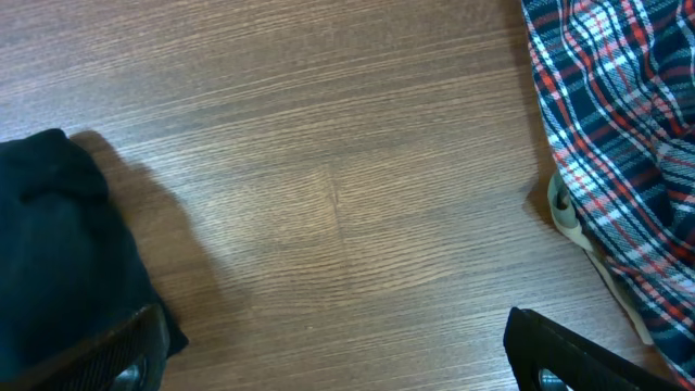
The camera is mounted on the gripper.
**Question:** teleop check: sideways distance from claw to the plaid shirt at (611, 47) (cm)? Round it. Don't use digits.
**Answer:** right nineteen centimetres

**Question:** Tell me the distance between the camera and the plaid shirt at (611, 47). Give it in cm. Round it. Don't use digits.
**Answer:** twenty-four centimetres

